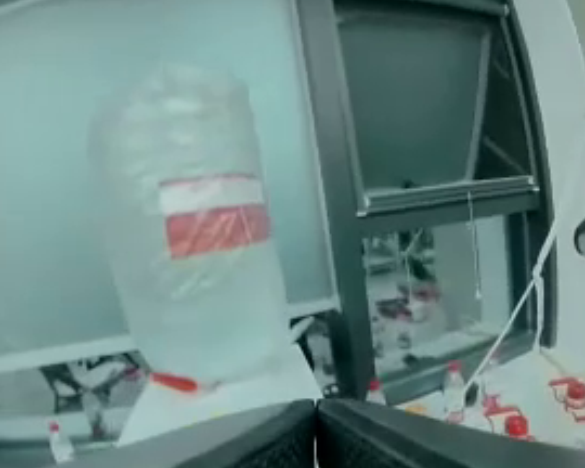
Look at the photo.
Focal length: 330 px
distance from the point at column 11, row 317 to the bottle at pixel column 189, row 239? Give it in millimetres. ~984 millimetres
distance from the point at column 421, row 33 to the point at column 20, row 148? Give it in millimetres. ~1569 millimetres
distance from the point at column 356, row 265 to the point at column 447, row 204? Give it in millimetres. ~415 millimetres
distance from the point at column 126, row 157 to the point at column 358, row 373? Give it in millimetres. ~937 millimetres
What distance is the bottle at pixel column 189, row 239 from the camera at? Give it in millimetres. ~406 millimetres
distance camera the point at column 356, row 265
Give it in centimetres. ~101.8 centimetres
